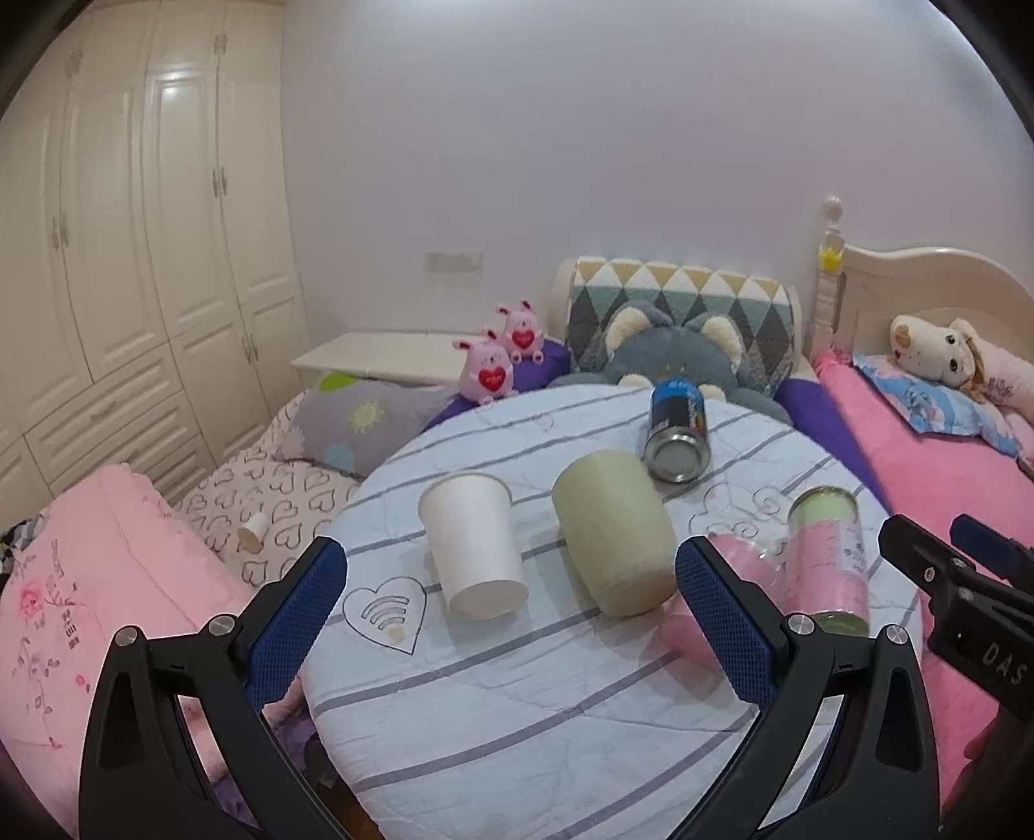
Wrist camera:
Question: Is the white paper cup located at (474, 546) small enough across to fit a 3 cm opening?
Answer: no

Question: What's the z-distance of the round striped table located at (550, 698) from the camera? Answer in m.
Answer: roughly 0.199 m

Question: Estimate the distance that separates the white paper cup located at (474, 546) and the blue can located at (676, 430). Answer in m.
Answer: roughly 0.218 m

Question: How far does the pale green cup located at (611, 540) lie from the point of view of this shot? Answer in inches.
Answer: roughly 9.5 in

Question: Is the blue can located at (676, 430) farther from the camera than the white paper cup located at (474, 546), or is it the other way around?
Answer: the blue can

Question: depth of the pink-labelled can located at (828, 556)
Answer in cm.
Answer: roughly 18.7 cm

